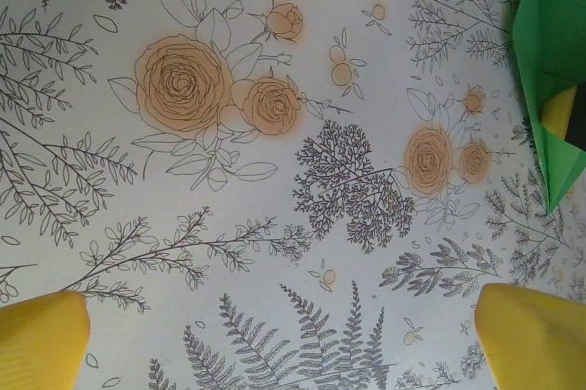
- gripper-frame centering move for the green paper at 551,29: right: 18.9 cm / up: 4.0 cm
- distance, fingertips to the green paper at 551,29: 28.7 cm
